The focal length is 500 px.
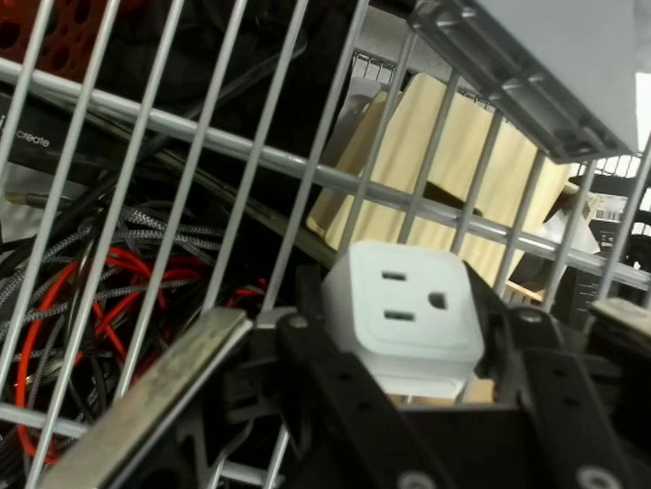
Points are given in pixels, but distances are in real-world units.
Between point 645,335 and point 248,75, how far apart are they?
0.207m

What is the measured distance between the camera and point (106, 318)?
0.299m

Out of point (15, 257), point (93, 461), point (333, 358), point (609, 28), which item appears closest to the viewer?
point (93, 461)

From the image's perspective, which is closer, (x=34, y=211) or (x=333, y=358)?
(x=333, y=358)

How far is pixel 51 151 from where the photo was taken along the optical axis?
0.237m

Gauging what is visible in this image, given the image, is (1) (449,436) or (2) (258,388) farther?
(2) (258,388)

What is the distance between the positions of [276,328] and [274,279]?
5.1cm

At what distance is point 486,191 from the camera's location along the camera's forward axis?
1.278 feet

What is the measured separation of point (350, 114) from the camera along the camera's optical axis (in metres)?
0.499

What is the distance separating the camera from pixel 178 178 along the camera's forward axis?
0.258 metres

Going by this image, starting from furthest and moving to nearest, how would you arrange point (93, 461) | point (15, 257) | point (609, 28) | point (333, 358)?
1. point (15, 257)
2. point (609, 28)
3. point (333, 358)
4. point (93, 461)

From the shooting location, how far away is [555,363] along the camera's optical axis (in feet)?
0.334

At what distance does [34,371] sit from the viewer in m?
0.287

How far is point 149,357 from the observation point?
11.88 inches

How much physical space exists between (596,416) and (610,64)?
107 mm

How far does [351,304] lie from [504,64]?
0.087 metres

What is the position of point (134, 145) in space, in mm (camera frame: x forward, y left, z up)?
(162, 63, 33)

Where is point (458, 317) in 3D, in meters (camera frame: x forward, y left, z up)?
(0.139, -0.036, -0.020)

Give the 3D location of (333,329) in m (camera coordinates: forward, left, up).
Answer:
(0.139, -0.002, -0.024)

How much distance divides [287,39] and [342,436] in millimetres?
133

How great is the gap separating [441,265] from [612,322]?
0.147ft

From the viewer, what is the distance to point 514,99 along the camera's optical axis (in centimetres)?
16.6

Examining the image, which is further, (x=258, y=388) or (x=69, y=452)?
(x=258, y=388)
